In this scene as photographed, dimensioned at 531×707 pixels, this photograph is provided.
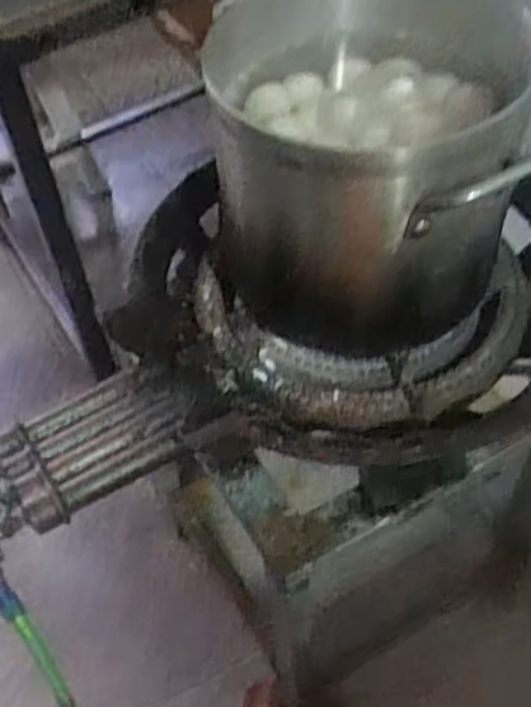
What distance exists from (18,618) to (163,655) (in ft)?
2.078

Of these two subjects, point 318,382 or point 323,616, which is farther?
point 323,616

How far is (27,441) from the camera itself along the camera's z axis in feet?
2.634

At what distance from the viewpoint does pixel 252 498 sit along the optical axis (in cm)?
82.7

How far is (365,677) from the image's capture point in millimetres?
1207

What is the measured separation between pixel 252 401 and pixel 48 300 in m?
0.953

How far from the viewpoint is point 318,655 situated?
1.243 meters

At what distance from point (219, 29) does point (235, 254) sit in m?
0.200

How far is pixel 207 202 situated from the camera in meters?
0.952

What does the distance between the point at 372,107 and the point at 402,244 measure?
15.7cm

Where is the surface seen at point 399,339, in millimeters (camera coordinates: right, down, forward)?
(124, -12, 775)

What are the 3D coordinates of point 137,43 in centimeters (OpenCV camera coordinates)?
(-32.7, -78.7, 215.2)

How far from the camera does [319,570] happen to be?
49.68 inches

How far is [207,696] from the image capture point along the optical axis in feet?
4.077

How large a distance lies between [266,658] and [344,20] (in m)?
0.917

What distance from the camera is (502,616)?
4.151ft

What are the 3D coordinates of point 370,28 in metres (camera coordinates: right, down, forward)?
(0.095, -0.297, 0.786)

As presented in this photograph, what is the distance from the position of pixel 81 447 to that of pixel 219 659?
24.15 inches

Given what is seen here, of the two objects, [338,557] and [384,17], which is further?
[338,557]

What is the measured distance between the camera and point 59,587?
1361 mm

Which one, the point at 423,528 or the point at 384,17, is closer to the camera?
the point at 384,17
